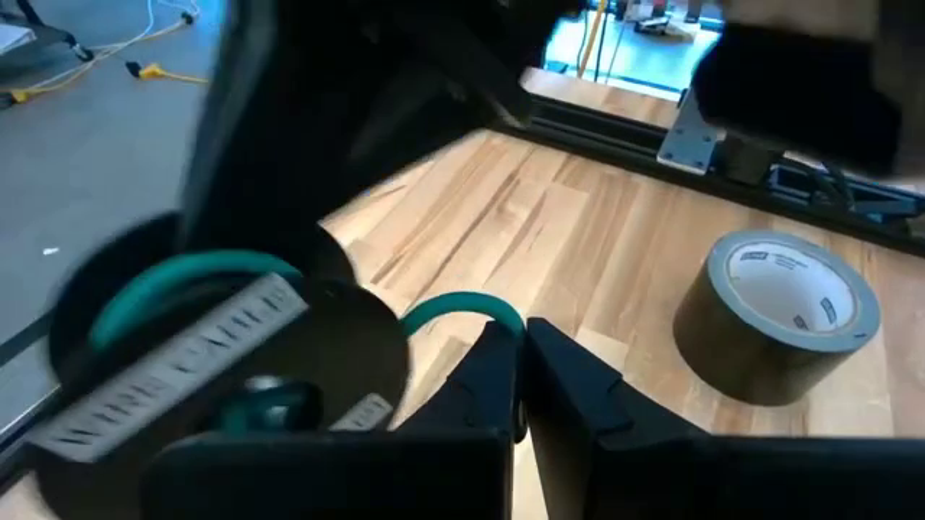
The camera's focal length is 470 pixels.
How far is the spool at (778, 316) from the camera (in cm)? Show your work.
True size: about 12.5 cm
Edge pixels: (733, 397), (818, 247)
Apparent size = sqrt((818 - 733)^2 + (397 - 247)^2) = 172 px
Distance = focal length * true size / apparent size = 470 * 12.5 / 172 = 34.2 cm
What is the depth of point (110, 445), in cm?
7.4
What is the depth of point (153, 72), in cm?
250.3
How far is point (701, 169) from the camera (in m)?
0.485
